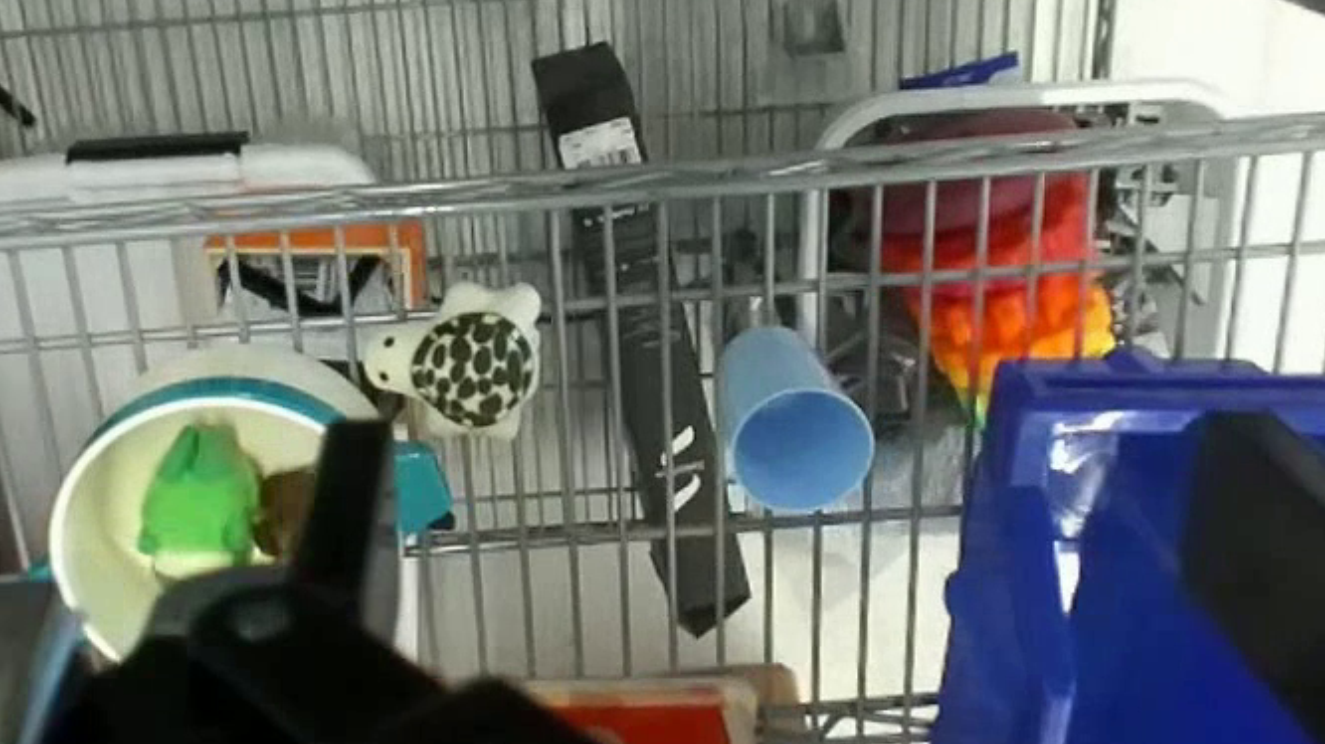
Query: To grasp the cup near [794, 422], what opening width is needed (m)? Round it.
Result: 0.05 m
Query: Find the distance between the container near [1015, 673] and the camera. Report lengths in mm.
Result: 500 mm
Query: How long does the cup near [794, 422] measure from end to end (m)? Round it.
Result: 0.08 m
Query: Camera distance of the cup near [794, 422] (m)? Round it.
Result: 0.54 m
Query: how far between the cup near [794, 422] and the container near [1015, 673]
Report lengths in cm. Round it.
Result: 11 cm
